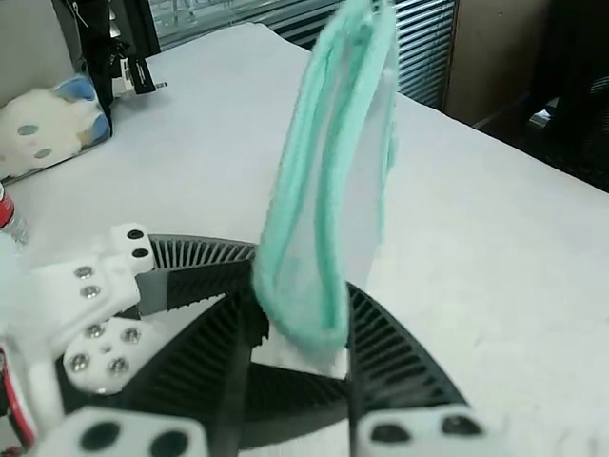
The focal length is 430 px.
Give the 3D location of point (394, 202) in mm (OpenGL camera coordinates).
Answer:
(89, 19, -403)

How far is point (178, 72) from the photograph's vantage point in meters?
0.563

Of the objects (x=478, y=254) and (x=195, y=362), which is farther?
(x=478, y=254)

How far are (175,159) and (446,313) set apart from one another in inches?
11.76

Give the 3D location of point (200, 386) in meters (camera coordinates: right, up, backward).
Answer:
(-0.020, -0.034, -0.089)

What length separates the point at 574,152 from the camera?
641mm

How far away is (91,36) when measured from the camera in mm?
415

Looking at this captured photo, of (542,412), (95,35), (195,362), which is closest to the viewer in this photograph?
(195,362)

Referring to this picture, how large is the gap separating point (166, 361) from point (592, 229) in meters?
0.403

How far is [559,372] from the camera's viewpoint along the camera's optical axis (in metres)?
0.294

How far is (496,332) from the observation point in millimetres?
315

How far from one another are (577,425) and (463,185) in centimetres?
22.0

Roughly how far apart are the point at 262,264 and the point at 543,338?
0.906 ft

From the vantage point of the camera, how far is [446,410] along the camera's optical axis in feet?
0.266

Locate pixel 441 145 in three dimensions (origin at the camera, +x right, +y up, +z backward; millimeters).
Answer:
(150, 82, -458)

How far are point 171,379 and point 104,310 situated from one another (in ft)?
0.228

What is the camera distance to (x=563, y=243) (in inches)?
14.52

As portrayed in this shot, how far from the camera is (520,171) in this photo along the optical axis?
0.429m

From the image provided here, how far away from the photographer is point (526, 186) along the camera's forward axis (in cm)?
41.5

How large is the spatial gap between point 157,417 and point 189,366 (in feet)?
0.056

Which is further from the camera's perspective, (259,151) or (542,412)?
(259,151)

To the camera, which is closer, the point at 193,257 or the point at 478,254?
the point at 193,257

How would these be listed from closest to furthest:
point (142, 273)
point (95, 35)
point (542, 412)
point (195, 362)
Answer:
point (195, 362) → point (142, 273) → point (542, 412) → point (95, 35)
